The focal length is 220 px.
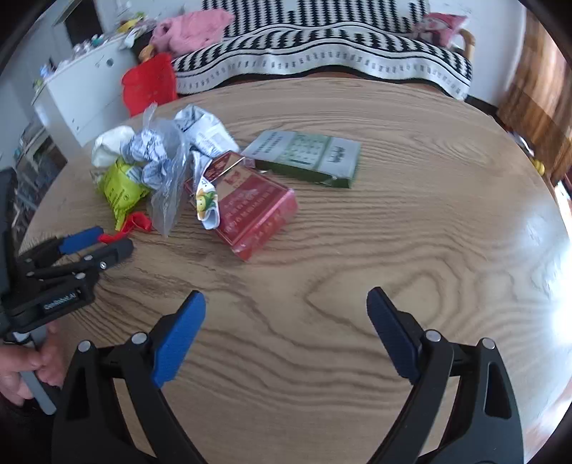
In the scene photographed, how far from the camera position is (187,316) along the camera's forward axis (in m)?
0.088

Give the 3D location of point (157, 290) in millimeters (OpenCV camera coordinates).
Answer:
(-103, 44, 148)

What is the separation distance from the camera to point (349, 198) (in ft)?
0.560

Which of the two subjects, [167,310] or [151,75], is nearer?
[167,310]

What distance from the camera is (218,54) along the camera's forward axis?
0.691 m

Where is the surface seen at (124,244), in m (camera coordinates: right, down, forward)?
(-0.142, 0.008, 0.154)

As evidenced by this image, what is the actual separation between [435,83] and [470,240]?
3.077 feet

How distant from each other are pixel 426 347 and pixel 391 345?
0.69 inches

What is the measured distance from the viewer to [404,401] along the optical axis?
8.8 cm

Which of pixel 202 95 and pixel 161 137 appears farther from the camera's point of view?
pixel 202 95

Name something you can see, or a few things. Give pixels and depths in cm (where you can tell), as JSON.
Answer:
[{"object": "white cabinet", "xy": [82, 85]}, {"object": "green box", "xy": [307, 156], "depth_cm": 18.5}, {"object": "red box", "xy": [250, 210], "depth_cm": 14.6}]

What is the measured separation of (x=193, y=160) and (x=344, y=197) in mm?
131

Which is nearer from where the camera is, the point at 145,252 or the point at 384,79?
the point at 145,252

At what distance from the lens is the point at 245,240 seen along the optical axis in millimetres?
139

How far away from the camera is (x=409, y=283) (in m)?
0.127

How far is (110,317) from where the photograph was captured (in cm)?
13.7

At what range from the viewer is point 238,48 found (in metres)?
0.669

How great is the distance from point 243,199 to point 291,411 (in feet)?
0.469
